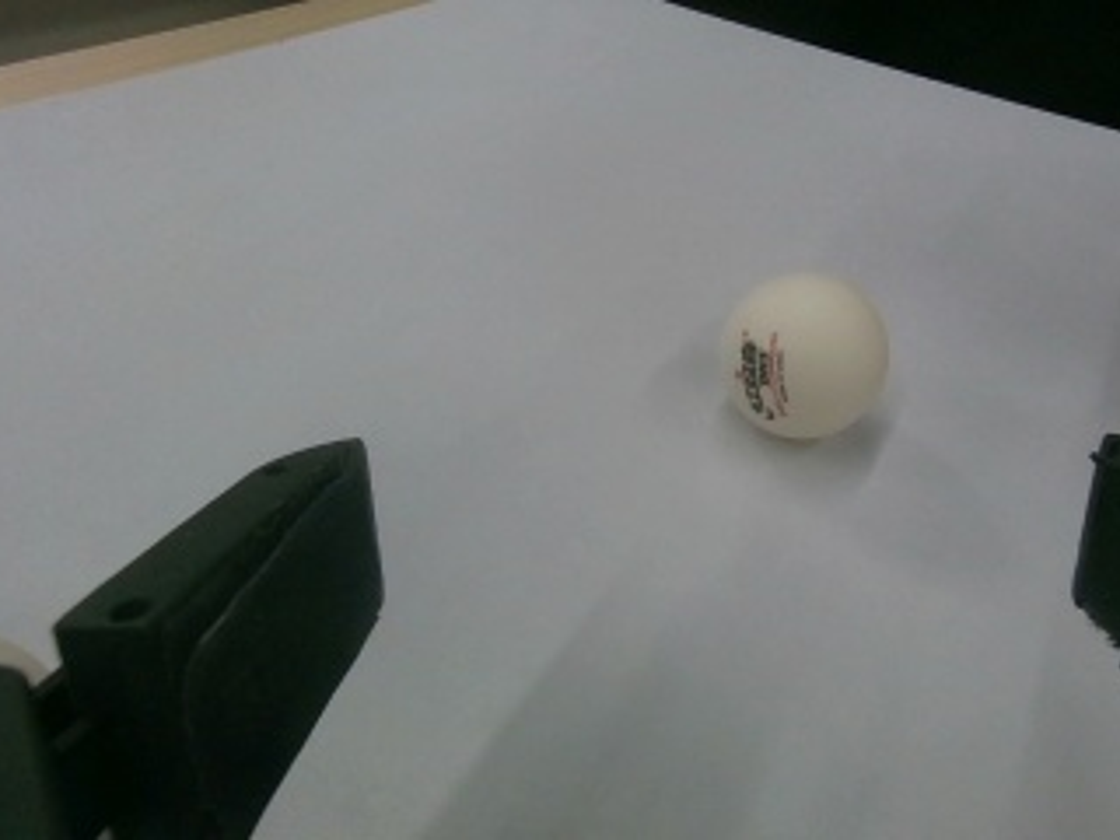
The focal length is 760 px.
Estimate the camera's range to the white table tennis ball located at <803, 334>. 16.7 cm or so.
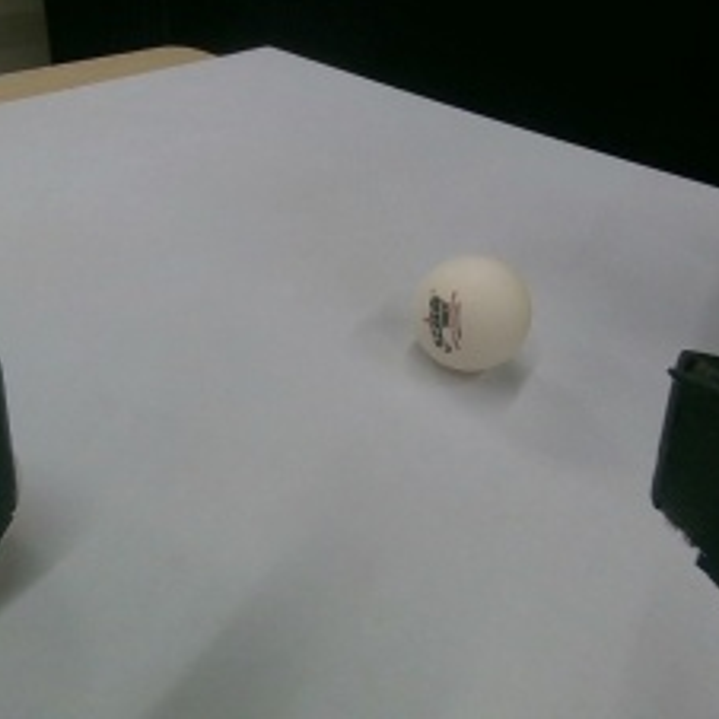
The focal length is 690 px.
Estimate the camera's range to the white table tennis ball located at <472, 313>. 22.0 cm or so.
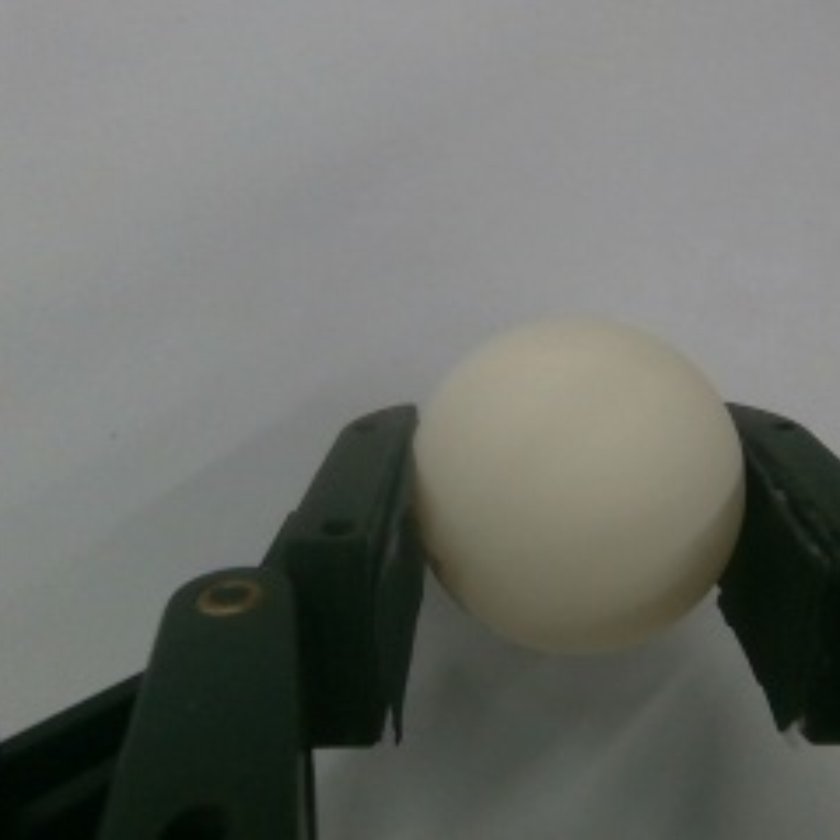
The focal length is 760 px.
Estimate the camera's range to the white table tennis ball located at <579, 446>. 7.0 cm or so.
